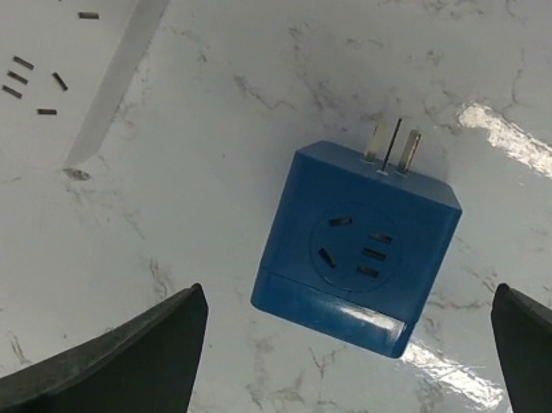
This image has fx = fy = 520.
In the image, to move the flat white socket strip at <11, 28> to the blue plastic cube-shaped plug at <357, 247>, is the direction down or up?
(a) up
(b) down
b

To get to the blue plastic cube-shaped plug at <357, 247>, must the flat white socket strip at <11, 28> move right or left in the picture?
(a) left
(b) right
b

Suppose the gripper extends 0.6 in forward. Do the fingertips end up beyond the point level with the blue plastic cube-shaped plug at <357, 247>?
(a) No
(b) Yes
a

